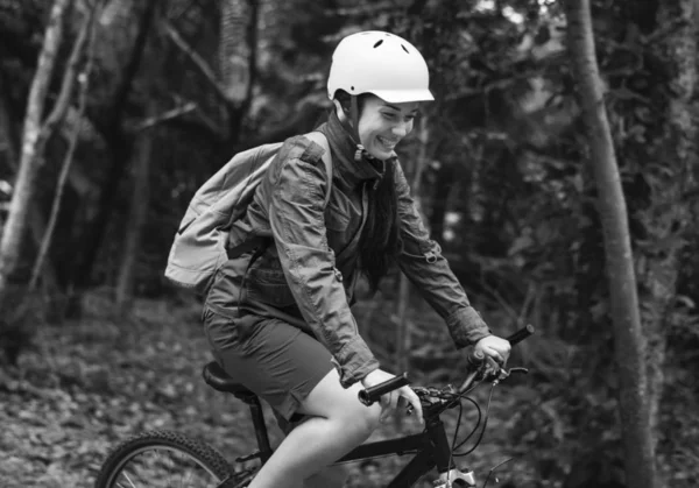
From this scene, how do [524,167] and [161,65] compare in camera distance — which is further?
[161,65]

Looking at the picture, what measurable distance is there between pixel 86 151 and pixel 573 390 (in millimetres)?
7710

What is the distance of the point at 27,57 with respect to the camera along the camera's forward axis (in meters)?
9.10

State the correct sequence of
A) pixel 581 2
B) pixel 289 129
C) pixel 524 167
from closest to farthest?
1. pixel 581 2
2. pixel 524 167
3. pixel 289 129

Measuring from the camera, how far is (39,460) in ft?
18.1

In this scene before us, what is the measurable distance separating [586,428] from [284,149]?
276cm

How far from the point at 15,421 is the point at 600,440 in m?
3.63

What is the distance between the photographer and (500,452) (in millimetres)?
6141

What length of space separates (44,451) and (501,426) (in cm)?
306

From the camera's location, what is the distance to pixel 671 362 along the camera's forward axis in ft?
16.5

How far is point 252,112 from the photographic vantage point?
11984mm

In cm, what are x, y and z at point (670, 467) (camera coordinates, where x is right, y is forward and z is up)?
(164, 495, -114)

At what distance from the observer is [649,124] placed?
4.80m

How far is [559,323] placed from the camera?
5.54 meters

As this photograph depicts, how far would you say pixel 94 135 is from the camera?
37.7ft

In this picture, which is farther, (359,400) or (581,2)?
(581,2)

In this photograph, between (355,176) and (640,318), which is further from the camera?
(640,318)

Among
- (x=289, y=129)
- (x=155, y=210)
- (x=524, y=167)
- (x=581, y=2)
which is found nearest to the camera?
(x=581, y=2)

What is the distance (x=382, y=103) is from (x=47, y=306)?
7.24 m

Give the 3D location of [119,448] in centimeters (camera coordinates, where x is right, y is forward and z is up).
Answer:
(-88, 372, -79)

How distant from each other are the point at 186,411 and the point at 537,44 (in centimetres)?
398

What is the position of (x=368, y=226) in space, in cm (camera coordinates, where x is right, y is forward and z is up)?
(6, 310, 6)

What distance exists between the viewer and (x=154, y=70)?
10352mm
